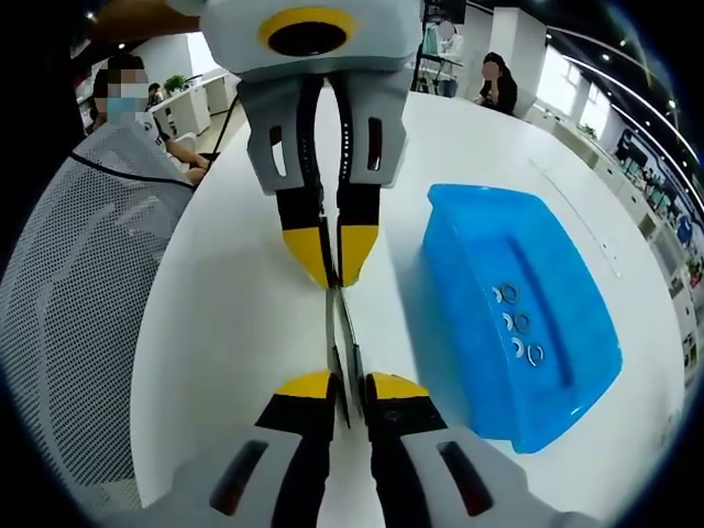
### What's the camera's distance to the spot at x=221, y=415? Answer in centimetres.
Roughly 10.2 centimetres from the viewpoint.

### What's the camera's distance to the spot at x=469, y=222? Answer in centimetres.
Roughly 16.9 centimetres from the viewpoint.

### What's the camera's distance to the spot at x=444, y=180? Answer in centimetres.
Roughly 24.4 centimetres from the viewpoint.

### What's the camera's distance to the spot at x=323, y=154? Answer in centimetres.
Roughly 26.9 centimetres from the viewpoint.

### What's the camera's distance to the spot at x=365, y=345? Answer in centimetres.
Roughly 13.4 centimetres from the viewpoint.

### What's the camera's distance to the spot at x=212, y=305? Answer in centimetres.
Roughly 14.5 centimetres from the viewpoint.

